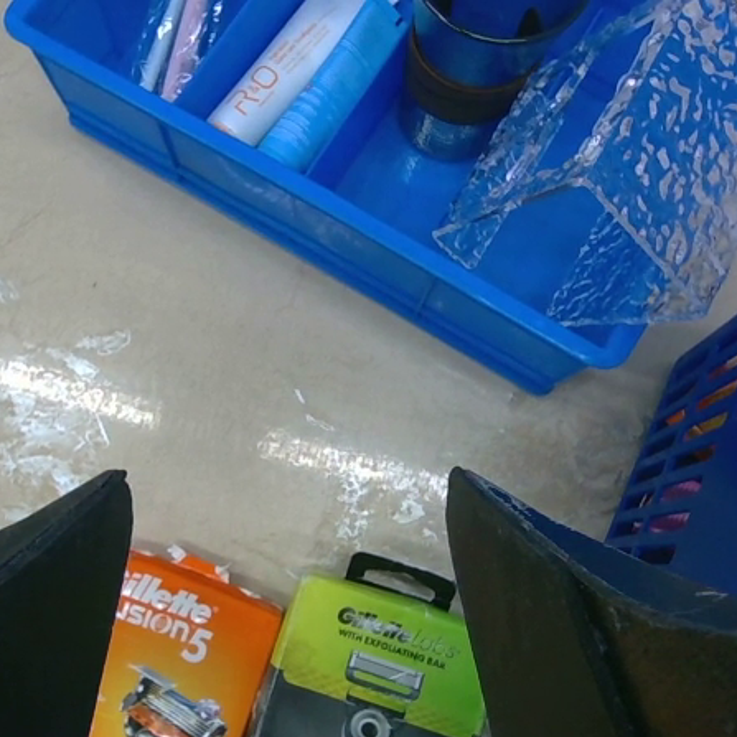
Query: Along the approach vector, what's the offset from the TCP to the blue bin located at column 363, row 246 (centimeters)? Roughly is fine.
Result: 19cm
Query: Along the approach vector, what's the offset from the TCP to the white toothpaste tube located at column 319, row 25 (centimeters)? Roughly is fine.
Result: 34cm
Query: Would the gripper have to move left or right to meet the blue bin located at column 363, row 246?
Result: right
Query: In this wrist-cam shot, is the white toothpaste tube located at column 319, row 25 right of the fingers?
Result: yes
